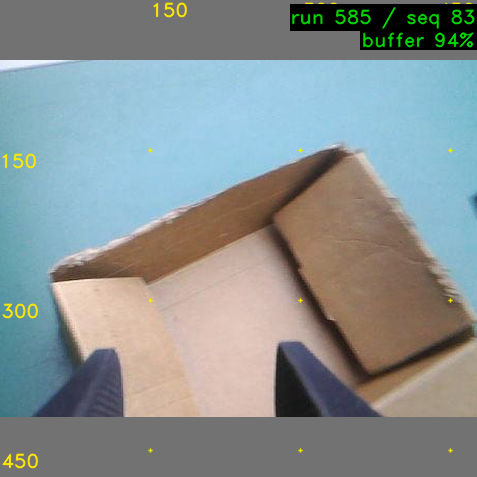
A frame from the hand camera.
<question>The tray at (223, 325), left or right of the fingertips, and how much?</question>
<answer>Right by 3.0 centimetres.</answer>
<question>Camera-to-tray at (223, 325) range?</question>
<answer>48.9 centimetres.</answer>
